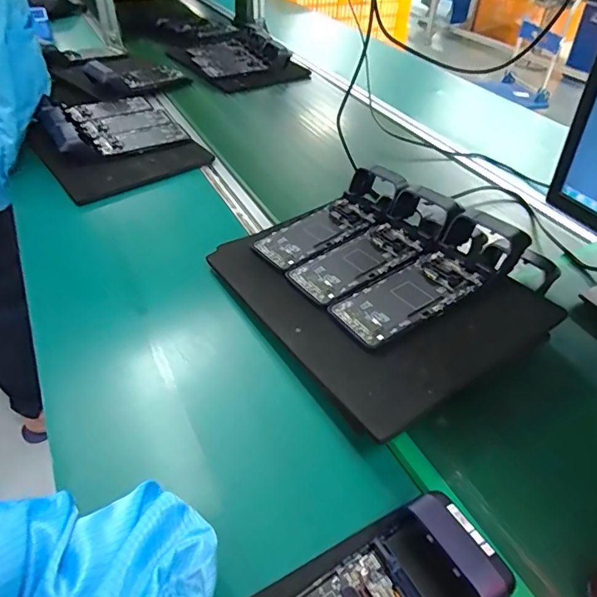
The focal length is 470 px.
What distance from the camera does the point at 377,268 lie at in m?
0.54

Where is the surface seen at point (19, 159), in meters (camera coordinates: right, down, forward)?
(-0.450, -0.225, 0.757)

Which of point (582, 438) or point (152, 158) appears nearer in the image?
point (582, 438)

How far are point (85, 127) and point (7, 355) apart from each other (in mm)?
544

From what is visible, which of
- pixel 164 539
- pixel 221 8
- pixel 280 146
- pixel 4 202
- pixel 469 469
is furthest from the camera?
pixel 221 8

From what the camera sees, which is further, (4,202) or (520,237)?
(4,202)

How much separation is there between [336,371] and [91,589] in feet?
0.83

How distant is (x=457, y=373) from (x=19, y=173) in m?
0.73

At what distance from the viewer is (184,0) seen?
54.63 inches

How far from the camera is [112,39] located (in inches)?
50.01

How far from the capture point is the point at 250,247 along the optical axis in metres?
0.61

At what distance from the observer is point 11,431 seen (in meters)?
1.42

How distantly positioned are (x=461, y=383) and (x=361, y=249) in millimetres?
215

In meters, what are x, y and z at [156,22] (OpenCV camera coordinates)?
(-0.396, -0.771, 1.310)

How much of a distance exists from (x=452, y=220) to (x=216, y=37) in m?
1.15

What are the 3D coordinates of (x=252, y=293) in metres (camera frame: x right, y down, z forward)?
(-0.054, -0.006, 0.544)

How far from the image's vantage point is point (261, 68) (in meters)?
1.16

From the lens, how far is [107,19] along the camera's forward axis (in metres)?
1.25

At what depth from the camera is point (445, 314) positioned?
0.47m

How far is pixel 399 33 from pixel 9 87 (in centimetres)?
201.0

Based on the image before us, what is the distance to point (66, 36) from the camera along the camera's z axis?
1323 mm

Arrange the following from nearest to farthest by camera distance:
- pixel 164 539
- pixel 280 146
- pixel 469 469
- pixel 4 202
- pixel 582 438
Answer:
1. pixel 164 539
2. pixel 469 469
3. pixel 582 438
4. pixel 4 202
5. pixel 280 146

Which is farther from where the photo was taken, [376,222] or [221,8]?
[221,8]
